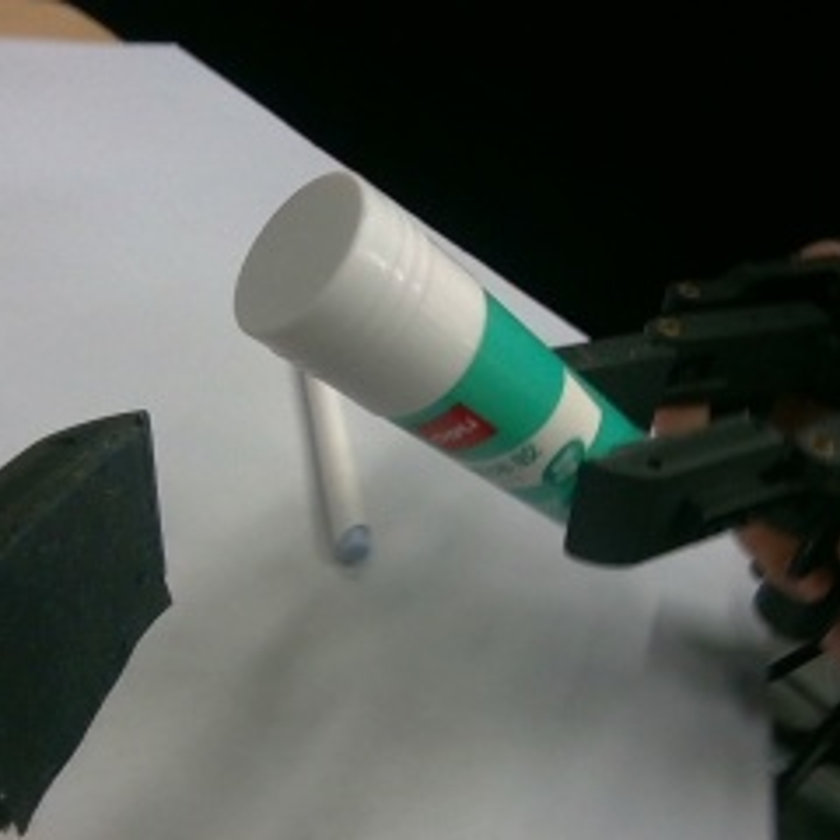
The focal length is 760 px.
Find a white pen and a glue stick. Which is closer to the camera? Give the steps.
White pen: pixel (330, 460), depth ≈ 27.2 cm
Glue stick: pixel (428, 358), depth ≈ 10.5 cm
Depths: 10.5 < 27.2
Closer to the camera: glue stick
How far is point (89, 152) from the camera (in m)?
0.37
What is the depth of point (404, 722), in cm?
21.8
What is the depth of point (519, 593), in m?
0.28
